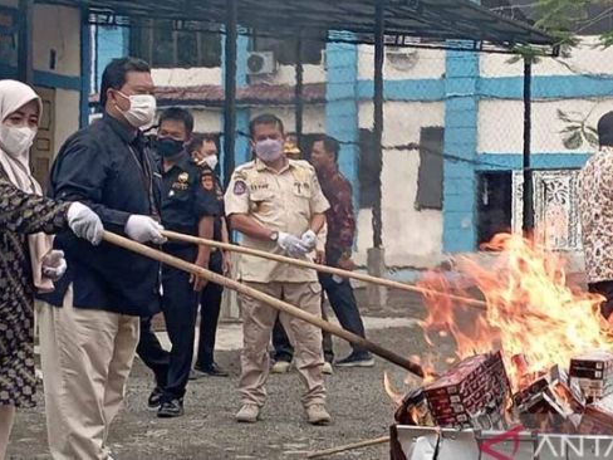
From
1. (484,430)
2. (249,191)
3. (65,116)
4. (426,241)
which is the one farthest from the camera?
(426,241)

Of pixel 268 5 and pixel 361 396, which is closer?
pixel 361 396

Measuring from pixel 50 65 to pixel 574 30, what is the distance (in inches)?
246

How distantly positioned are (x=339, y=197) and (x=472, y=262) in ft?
15.5

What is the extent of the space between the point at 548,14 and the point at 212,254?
21.3ft

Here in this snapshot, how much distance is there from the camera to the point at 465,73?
2179 centimetres

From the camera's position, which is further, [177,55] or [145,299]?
[177,55]

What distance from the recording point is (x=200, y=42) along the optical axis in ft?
78.5

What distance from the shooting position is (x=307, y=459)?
22.5ft

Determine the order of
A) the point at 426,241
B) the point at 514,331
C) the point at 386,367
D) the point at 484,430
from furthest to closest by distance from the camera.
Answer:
the point at 426,241
the point at 386,367
the point at 514,331
the point at 484,430

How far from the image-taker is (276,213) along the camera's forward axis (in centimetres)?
842

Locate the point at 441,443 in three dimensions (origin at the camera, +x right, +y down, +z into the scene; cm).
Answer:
(46, 73, 453)

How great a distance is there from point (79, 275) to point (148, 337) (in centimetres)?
292

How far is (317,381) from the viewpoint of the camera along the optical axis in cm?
811

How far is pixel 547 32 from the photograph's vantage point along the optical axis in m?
15.9

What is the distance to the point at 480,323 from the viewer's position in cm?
577

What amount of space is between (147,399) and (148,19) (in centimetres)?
789

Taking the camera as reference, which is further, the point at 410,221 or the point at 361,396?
the point at 410,221

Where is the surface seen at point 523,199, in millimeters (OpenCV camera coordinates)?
(2966, -421, 17995)

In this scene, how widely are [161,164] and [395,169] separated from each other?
13072 millimetres

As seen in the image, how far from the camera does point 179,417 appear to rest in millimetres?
8357

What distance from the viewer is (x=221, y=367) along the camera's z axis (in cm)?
1073

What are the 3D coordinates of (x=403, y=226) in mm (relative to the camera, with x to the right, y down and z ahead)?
(1616, -52, 21882)
